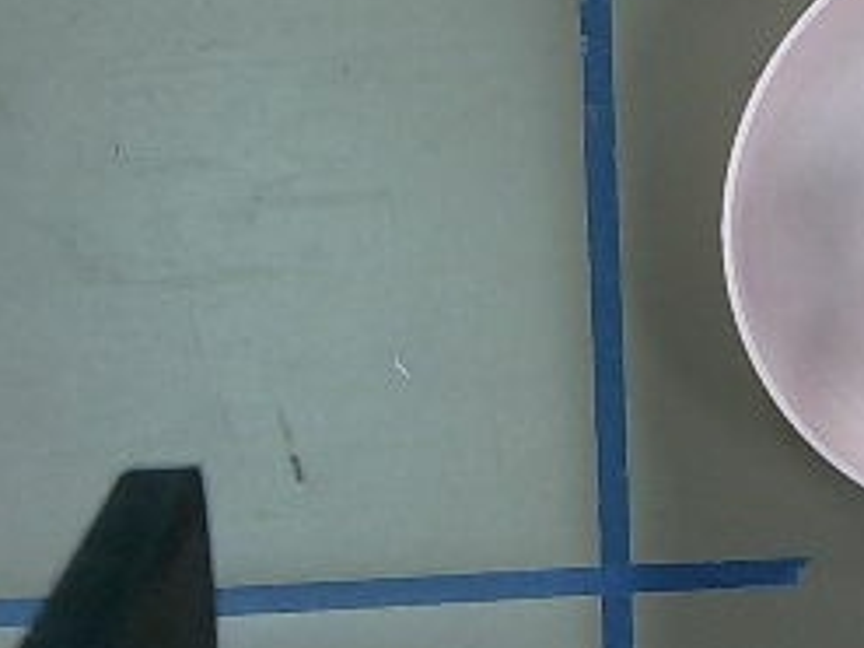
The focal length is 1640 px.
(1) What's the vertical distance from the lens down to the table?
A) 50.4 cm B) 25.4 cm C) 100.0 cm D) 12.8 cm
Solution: A) 50.4 cm
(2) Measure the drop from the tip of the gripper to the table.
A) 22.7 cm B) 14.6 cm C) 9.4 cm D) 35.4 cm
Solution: D) 35.4 cm
